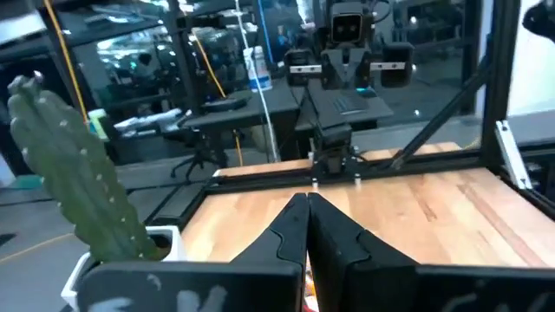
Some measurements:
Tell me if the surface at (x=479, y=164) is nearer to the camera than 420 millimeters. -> no
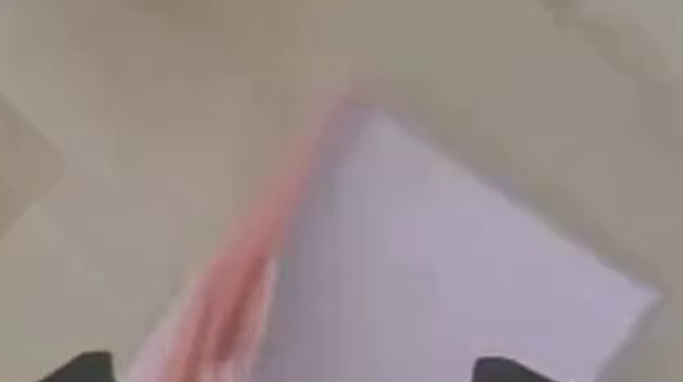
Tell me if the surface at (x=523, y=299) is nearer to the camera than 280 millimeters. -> yes
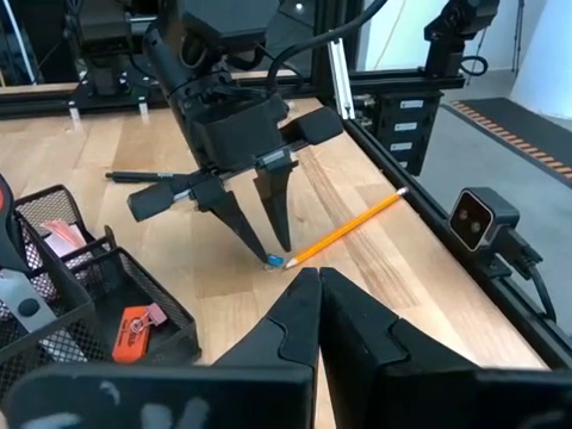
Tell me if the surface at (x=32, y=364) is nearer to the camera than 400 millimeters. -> yes
